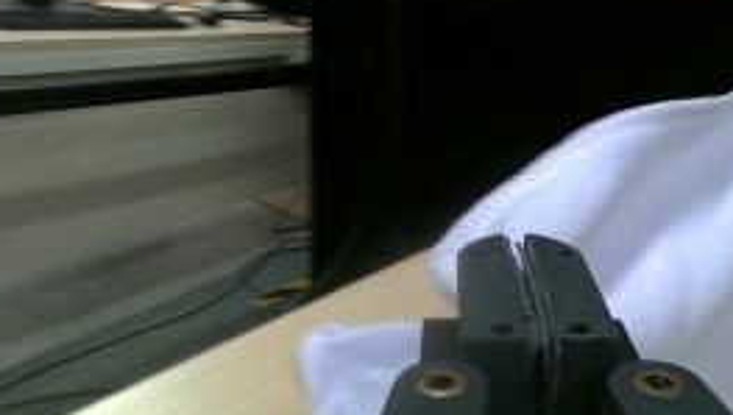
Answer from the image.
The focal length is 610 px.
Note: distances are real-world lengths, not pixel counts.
1. What's the distance between the spot at (282, 257) and the spot at (271, 68)? Reply in plain English.
The actual distance between the spot at (282, 257) and the spot at (271, 68) is close to 0.87 m.
2. What's the distance between the spot at (62, 84) and the spot at (542, 410)? Reply in plain English.
The actual distance between the spot at (62, 84) and the spot at (542, 410) is close to 1.26 m.
3. What's the distance between the spot at (260, 126) and the spot at (107, 188)? Reply in plain English.
The actual distance between the spot at (260, 126) and the spot at (107, 188) is close to 0.48 m.
4. In this image, which is closer: the spot at (542, 410) or the spot at (107, 188)? Reply in plain English.
Out of the spot at (542, 410) and the spot at (107, 188), closest to the camera is the spot at (542, 410).
5. The spot at (271, 68) and the spot at (282, 257): which is further from the camera? Reply in plain English.
Ranking the spot at (271, 68) and the spot at (282, 257) by depth, the farther comes out as the spot at (282, 257).
6. Need depth of the spot at (62, 84) from the camera. Reply in plain English.
The estimated depth of the spot at (62, 84) from the camera is 1.18 m.
